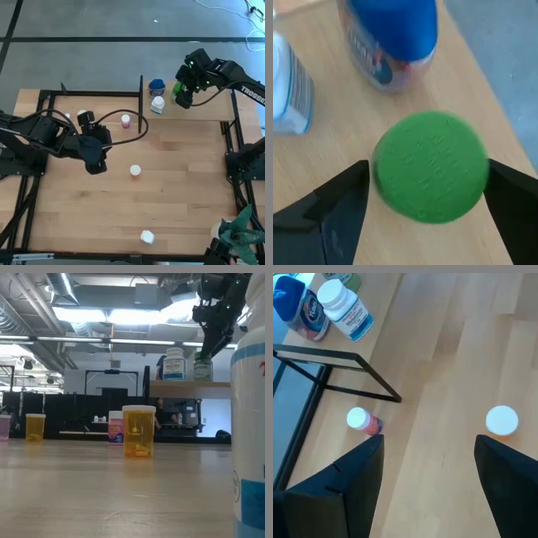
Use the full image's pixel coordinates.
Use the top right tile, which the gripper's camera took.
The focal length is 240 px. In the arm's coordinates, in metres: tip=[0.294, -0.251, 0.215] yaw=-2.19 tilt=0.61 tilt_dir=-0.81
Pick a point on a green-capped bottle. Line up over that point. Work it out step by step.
Green-capped bottle: pixel (429, 176)
Spot straight below the gripper: (427, 171)
Gap right in the picture ≈ -0.003 m
Gap up in the picture ≈ -0.004 m
Picture right, in the arm's axes = (cos(yaw), sin(yaw)) = (cos(-2.19), sin(-2.19)) = (-0.580, -0.814)
Picture up, in the arm's axes = (-sin(yaw), cos(yaw)) = (0.814, -0.580)
Move = gap right × picture right + gap up × picture up = -0.003 × (-0.580, -0.814) + (-0.004) × (0.814, -0.580) = (-0.002, 0.005) m
Goal = tip + move = (0.294, -0.251) + (-0.002, 0.005) = (0.292, -0.246) m
Distance to move = √((-0.002)² + 0.005²) = 0.005 m
Already lined up (within 0.02 m)? 0.005 < 0.02, so yes
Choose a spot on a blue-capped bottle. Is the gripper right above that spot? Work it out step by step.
Blue-capped bottle: pixel (387, 41)
Spot straight below the gripper: (427, 171)
Gap right in the picture ≈ -0.020 m
Gap up in the picture ≈ 0.066 m
Picture right, in the arm's axes = (cos(yaw), sin(yaw)) = (cos(-2.19), sin(-2.19)) = (-0.580, -0.814)
Picture up, in the arm's axes = (-sin(yaw), cos(yaw)) = (0.814, -0.580)
Move = gap right × picture right + gap up × picture up = -0.020 × (-0.580, -0.814) + 0.066 × (0.814, -0.580) = (0.065, -0.022) m
Goal = tip + move = (0.294, -0.251) + (0.065, -0.022) = (0.359, -0.273) m
Distance to move = √(0.065² + (-0.022)²) = 0.069 m
Lined up (within 0.02 m)? 0.069 ≥ 0.02, so no
